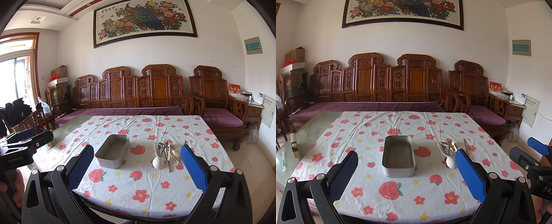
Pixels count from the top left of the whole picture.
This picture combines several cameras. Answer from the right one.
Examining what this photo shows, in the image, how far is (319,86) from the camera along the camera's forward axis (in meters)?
1.434

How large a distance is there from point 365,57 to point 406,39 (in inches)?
24.07

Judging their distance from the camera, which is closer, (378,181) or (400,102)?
(378,181)

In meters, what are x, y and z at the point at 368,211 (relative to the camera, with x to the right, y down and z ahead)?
(-0.131, 0.296, 0.250)

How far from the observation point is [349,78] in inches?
57.90

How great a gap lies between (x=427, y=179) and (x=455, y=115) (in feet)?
2.230

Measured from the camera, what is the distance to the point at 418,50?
1.498 m

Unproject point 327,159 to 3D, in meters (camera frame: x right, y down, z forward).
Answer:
(-0.392, 0.214, 0.412)

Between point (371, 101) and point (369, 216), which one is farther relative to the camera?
point (371, 101)

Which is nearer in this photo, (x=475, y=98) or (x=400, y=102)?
(x=400, y=102)

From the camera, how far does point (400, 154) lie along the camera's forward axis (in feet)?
1.689

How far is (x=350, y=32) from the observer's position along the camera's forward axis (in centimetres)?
128.9

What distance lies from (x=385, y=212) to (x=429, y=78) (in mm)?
1536

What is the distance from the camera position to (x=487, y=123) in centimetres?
112.1

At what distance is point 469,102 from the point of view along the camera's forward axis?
3.560 ft

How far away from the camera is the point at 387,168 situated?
1.216 ft

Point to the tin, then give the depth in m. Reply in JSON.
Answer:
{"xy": [398, 155], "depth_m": 0.506}

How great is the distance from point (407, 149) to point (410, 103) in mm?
1013
